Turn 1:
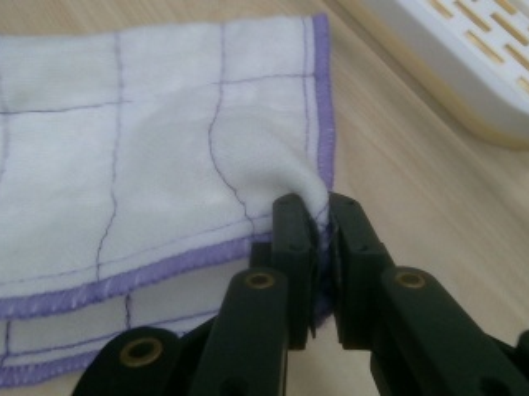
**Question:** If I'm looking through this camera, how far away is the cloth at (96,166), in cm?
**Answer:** Close to 14.0 cm.

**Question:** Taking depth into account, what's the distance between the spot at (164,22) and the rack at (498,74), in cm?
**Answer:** I'd say 15.1 cm.

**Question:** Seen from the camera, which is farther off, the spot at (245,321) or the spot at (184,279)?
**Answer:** the spot at (184,279)

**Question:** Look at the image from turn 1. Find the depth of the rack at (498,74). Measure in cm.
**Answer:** I'd say 13.8 cm.

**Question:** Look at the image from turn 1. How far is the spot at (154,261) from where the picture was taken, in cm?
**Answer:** It's about 11.6 cm away.

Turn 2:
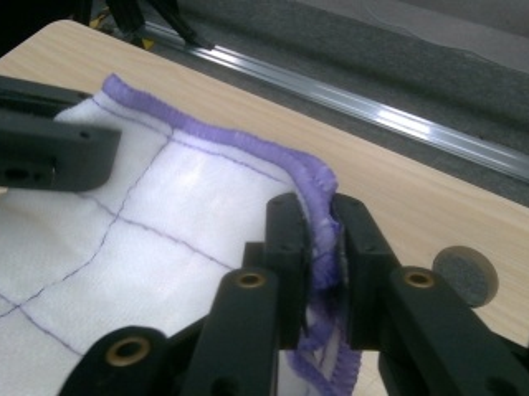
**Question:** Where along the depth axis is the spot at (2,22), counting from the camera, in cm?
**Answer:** Its depth is about 99.7 cm.

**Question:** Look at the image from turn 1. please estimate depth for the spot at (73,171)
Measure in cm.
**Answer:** The camera is 13.9 cm from the spot at (73,171).

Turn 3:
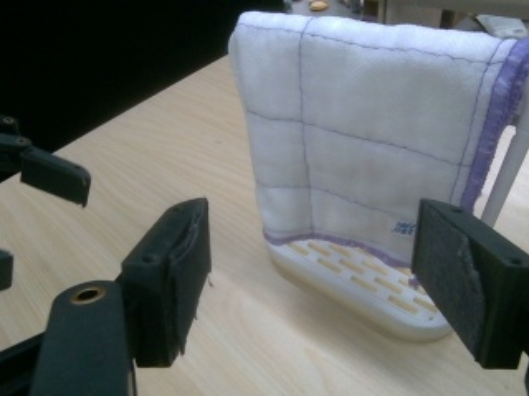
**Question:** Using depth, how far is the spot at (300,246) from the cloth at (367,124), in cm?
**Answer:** Roughly 16.1 cm.

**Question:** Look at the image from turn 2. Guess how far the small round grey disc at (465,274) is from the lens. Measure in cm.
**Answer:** About 27.6 cm.

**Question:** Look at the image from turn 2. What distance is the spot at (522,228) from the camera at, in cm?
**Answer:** Maybe 28.7 cm.

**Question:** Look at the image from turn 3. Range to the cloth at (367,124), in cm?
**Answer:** 17.0 cm or so.

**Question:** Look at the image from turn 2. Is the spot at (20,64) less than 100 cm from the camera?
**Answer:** Yes.

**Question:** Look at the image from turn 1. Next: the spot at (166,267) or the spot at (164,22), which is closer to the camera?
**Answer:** That's the spot at (166,267).

